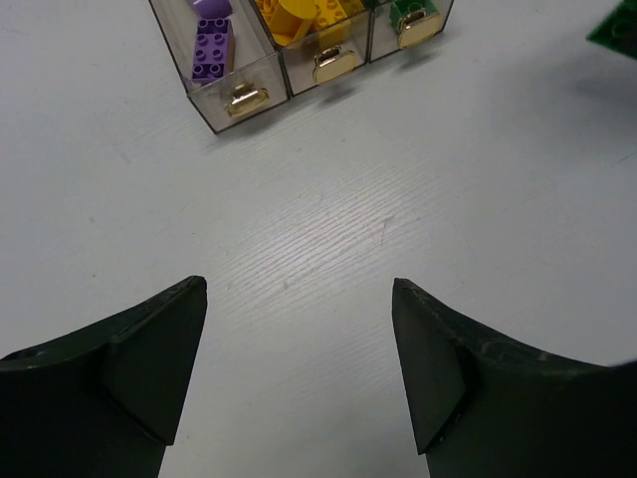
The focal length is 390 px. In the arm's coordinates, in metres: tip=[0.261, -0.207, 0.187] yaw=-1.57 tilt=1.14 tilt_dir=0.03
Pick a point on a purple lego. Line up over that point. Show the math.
Purple lego: at (211, 48)
Spot straight below the gripper: (319, 318)
Error right in the picture ≈ -0.100 m
Error up in the picture ≈ 0.242 m
Picture right, in the arm's axes = (cos(yaw), sin(yaw)) = (cos(-1.57), sin(-1.57)) = (0.001, -1.000)
Picture up, in the arm's axes = (-sin(yaw), cos(yaw)) = (1.000, 0.001)
Move = error right × picture right + error up × picture up = -0.100 × (0.001, -1.000) + 0.242 × (1.000, 0.001) = (0.242, 0.100) m
New position = tip + move = (0.261, -0.207) + (0.242, 0.100) = (0.503, -0.107) m
Distance to move = √(0.242² + 0.100²) = 0.262 m
Lined up before the move (within 0.02 m)? 0.262 ≥ 0.02, so no
